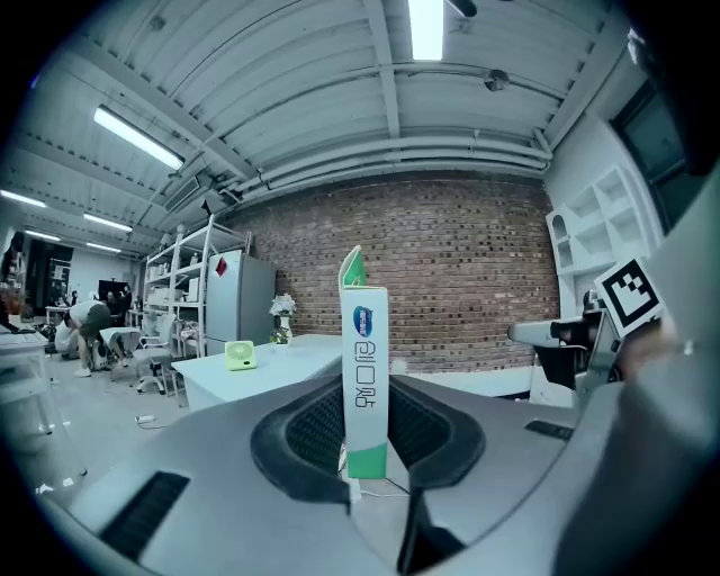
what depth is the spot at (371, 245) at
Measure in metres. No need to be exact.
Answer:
1.70 m
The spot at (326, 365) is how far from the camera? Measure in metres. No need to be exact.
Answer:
0.78 m
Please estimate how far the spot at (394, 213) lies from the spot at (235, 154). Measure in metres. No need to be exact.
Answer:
2.15 m
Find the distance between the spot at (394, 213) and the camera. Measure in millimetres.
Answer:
1682 mm
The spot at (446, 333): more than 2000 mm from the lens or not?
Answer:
no
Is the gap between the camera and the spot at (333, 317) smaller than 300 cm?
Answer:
yes
